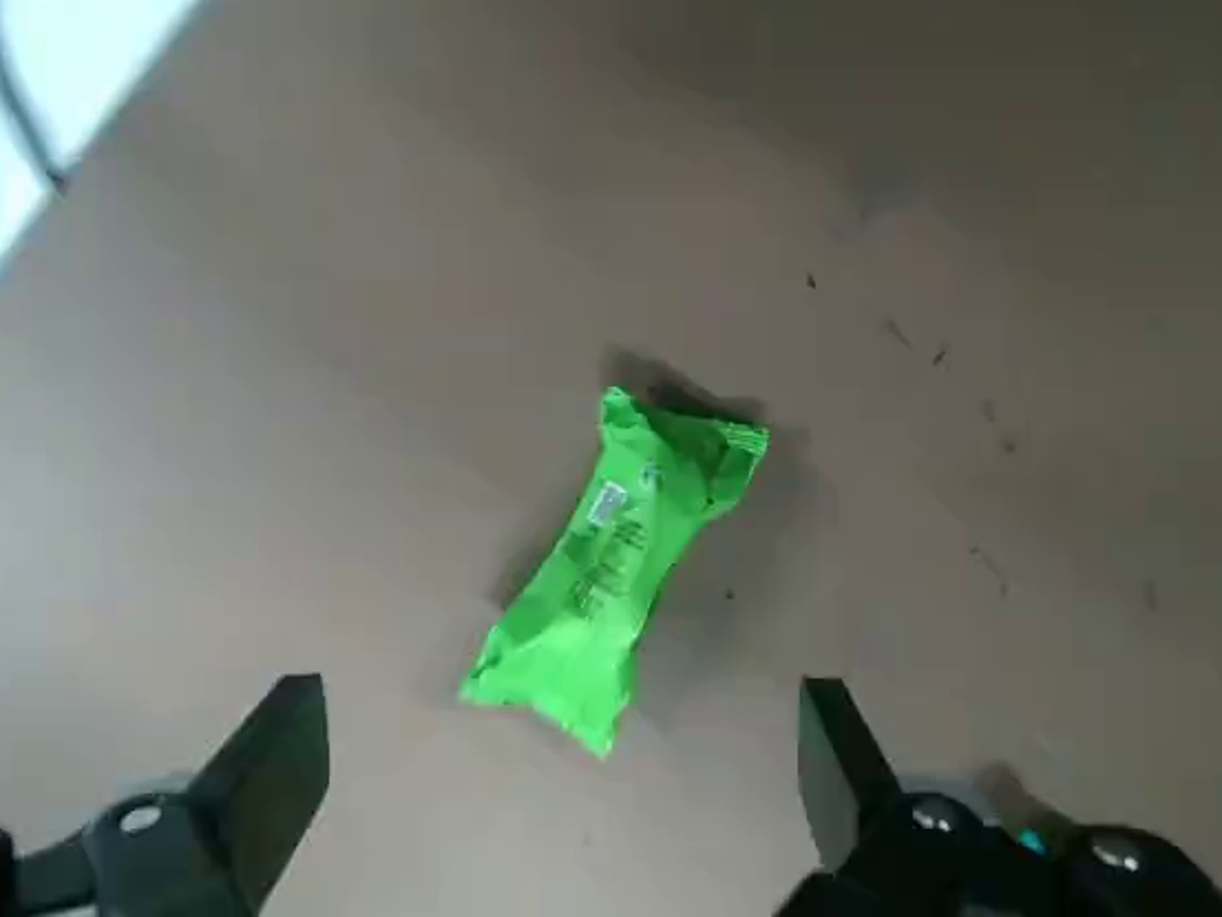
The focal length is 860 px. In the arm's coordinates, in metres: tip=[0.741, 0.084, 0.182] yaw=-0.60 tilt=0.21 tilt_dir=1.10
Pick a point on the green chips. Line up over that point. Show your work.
Green chips: pixel (613, 564)
Going straight down, the gripper lands at: (601, 593)
Error right in the image ≈ 0.004 m
Error up in the image ≈ 0.009 m
Image right, in the arm's axes = (cos(yaw), sin(yaw)) = (cos(-0.60), sin(-0.60)) = (0.825, -0.565)
Image up, in the arm's axes = (-sin(yaw), cos(yaw)) = (0.565, 0.825)
Move = error right × image right + error up × image up = 0.004 × (0.825, -0.565) + 0.009 × (0.565, 0.825) = (0.008, 0.005) m
New position = tip + move = (0.741, 0.084) + (0.008, 0.005) = (0.749, 0.089) m
Distance to move = √(0.008² + 0.005²) = 0.009 m
Lined up to begin with (within 0.02 m)? 0.009 < 0.02, so yes
